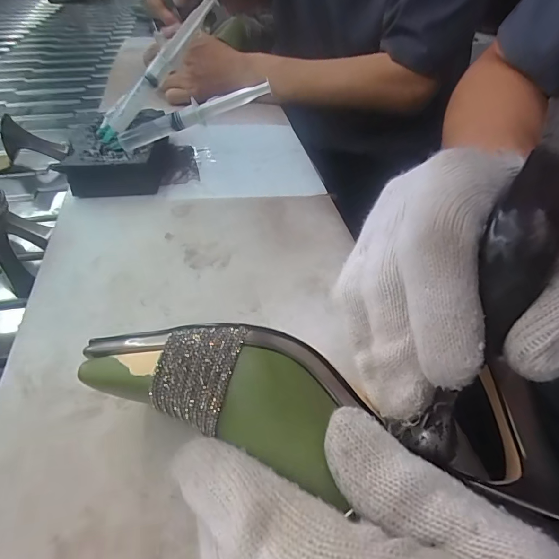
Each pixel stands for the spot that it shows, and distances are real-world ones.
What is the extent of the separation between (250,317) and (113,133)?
0.241 metres

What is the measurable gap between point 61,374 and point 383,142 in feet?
2.198

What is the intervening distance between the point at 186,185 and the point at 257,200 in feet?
0.254

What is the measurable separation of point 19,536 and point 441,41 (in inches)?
23.74

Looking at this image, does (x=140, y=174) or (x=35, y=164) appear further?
(x=35, y=164)

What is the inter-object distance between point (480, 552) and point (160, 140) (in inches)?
14.52

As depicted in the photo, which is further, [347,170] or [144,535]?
[347,170]

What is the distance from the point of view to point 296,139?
46.7 centimetres

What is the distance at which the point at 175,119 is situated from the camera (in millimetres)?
344

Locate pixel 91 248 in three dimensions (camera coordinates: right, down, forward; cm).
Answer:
(-15.0, -2.4, 30.1)

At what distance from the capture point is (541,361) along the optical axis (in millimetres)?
123

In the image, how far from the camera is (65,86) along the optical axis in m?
0.744

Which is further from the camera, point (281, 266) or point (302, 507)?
point (281, 266)

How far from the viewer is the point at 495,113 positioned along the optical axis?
0.889 ft

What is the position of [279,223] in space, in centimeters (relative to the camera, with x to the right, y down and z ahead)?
(0.0, -5.0, 34.0)

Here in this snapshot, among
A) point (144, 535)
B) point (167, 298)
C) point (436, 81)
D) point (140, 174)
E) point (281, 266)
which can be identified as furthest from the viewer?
point (436, 81)

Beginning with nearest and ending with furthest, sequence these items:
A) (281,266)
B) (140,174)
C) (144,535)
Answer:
(144,535) → (281,266) → (140,174)

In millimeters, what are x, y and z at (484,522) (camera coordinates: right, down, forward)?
(56, 67, 104)

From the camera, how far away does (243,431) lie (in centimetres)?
13.7

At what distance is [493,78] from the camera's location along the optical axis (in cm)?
30.7

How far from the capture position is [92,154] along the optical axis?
0.349 meters

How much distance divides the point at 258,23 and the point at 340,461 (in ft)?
2.263

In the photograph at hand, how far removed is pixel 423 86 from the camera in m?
0.515
